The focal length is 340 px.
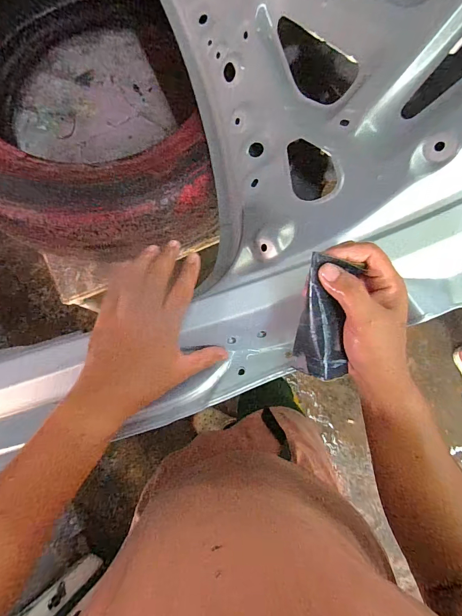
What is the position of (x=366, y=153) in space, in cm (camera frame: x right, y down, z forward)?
(14.3, -16.2, 35.1)

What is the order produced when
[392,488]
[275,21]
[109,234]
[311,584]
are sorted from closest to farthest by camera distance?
[311,584], [392,488], [275,21], [109,234]

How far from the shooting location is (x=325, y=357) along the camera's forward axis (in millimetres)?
299

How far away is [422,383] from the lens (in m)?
1.471

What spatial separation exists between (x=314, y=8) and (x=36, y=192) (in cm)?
45.6

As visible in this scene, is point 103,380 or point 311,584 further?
point 103,380

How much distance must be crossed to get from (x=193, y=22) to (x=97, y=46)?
399 millimetres

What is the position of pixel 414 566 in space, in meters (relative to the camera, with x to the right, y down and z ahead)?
(0.189, 0.266, 0.340)

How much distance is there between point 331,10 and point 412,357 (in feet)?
4.682

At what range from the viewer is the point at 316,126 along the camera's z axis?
15.51 inches

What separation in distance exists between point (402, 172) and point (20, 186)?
0.531 m

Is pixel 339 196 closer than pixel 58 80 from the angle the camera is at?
Yes

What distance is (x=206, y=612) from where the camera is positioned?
25.7 cm

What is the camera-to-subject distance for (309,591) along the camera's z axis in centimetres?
25.3

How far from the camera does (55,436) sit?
12.20 inches

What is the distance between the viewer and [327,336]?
0.296m

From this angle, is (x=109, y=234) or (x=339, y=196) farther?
(x=109, y=234)

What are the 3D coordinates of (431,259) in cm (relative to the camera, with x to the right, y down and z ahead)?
(20.2, -4.9, 33.3)

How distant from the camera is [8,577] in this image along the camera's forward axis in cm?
28.2

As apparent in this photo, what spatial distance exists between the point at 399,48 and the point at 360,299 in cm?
27.9

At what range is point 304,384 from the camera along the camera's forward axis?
1424mm

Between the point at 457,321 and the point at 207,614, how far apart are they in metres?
1.624

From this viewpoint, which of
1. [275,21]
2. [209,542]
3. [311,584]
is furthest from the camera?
[275,21]
